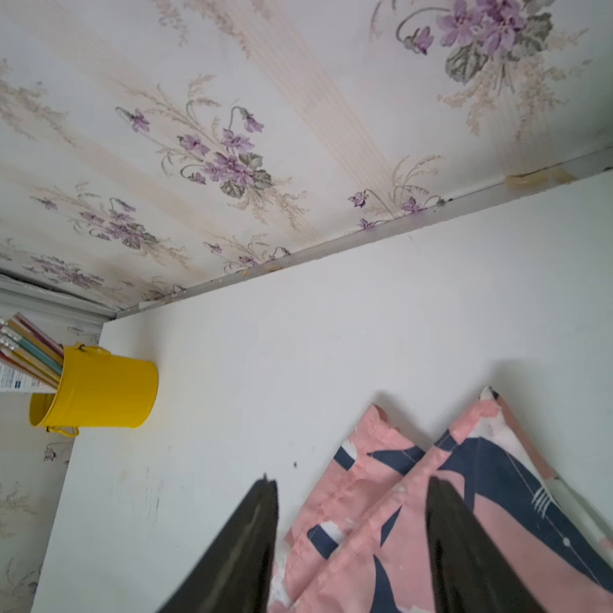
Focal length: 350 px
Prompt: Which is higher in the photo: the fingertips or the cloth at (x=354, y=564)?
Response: The fingertips.

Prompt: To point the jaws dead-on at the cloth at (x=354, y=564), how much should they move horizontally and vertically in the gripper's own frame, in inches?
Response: Right: 0.3 inches / down: 7.6 inches.

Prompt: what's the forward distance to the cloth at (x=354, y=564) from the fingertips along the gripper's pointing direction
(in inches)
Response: 3.5 inches.

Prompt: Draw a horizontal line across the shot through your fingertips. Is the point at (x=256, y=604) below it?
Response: Yes.

